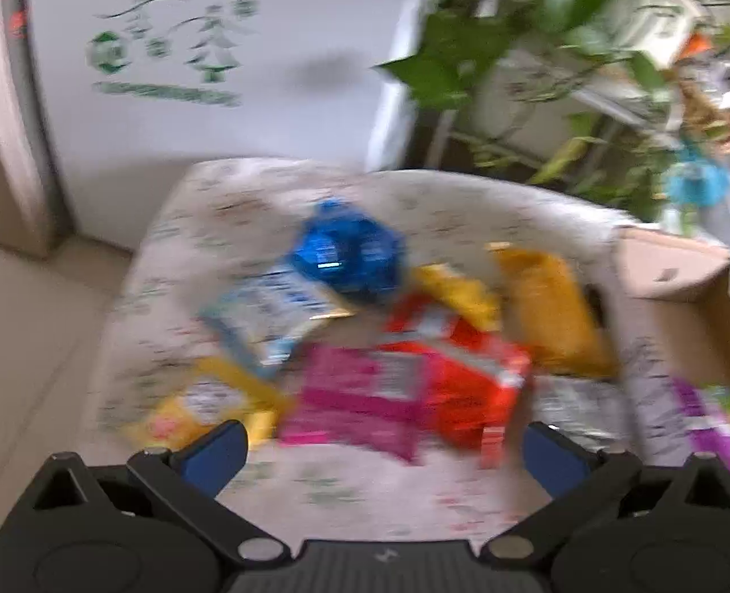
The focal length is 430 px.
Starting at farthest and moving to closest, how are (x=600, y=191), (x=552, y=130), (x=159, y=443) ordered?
(x=552, y=130), (x=600, y=191), (x=159, y=443)

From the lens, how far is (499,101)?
59.6cm

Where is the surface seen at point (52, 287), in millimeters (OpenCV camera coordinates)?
(-542, -26, 592)

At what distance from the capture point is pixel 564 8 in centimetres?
22.3

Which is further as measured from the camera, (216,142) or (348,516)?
(216,142)

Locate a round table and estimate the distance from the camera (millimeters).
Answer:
[191, 209], 352 millimeters

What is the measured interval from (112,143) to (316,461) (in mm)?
495

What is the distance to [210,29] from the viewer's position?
1.100 feet

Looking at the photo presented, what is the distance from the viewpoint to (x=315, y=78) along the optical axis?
35.8cm

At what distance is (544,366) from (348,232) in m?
0.162

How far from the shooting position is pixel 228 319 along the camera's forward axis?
0.261m

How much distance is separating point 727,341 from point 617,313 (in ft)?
0.616

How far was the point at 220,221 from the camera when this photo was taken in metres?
0.346

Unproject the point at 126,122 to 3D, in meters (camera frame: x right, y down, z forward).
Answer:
(-0.298, -0.220, 0.439)

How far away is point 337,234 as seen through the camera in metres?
0.282

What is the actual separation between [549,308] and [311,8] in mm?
316

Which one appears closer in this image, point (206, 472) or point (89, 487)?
point (89, 487)

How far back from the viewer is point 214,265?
310mm
